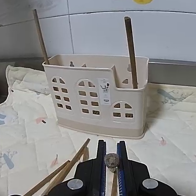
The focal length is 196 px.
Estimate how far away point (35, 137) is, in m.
0.388
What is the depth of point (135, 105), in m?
0.334
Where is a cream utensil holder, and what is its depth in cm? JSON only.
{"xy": [97, 93], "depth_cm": 33.7}
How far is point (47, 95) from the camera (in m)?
0.502
